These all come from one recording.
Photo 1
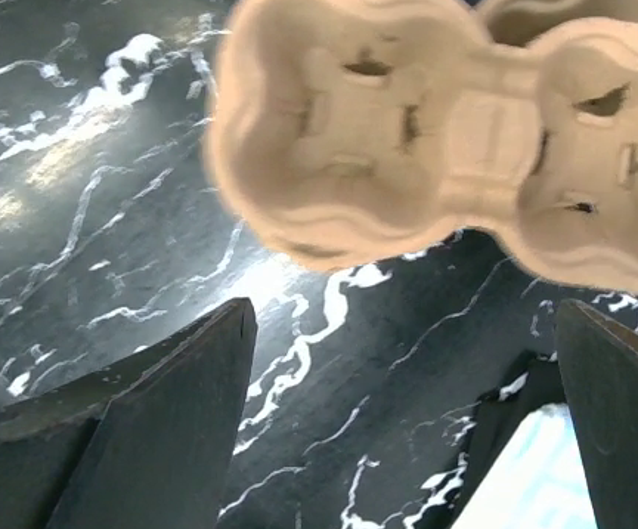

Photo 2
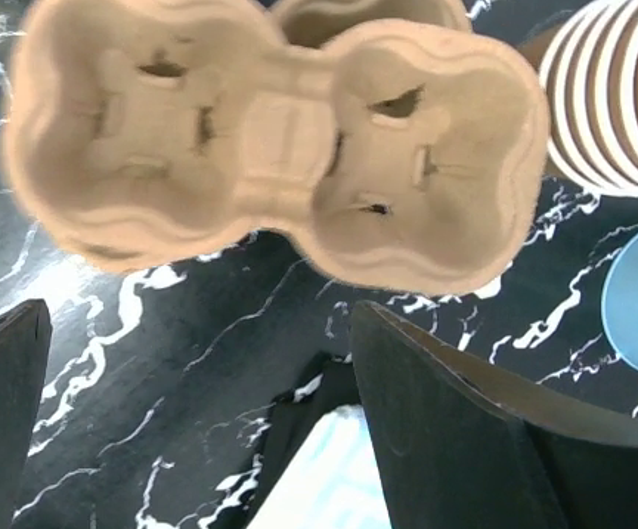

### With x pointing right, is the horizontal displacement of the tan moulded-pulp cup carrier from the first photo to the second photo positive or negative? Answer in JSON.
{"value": "negative"}

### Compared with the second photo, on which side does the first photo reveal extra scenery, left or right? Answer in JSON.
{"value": "left"}

